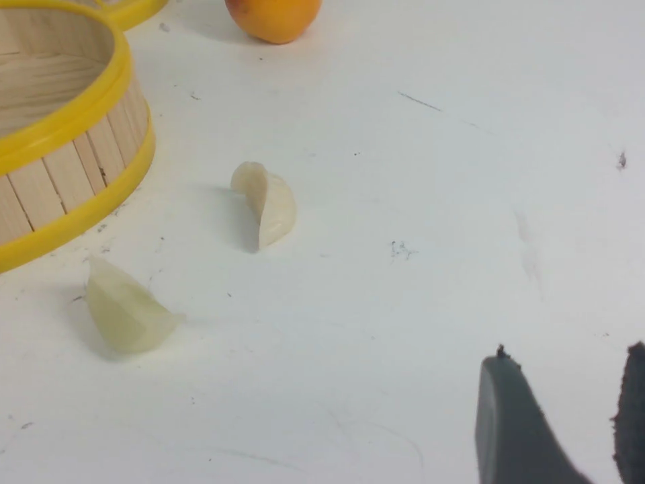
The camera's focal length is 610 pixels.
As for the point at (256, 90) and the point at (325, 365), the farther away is the point at (256, 90).
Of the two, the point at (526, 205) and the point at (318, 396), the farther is the point at (526, 205).
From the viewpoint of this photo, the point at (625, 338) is 266 millimetres away.
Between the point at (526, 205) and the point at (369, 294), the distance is 109 millimetres.
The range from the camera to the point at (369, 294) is 294 millimetres.
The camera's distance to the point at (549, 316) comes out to 277 millimetres.
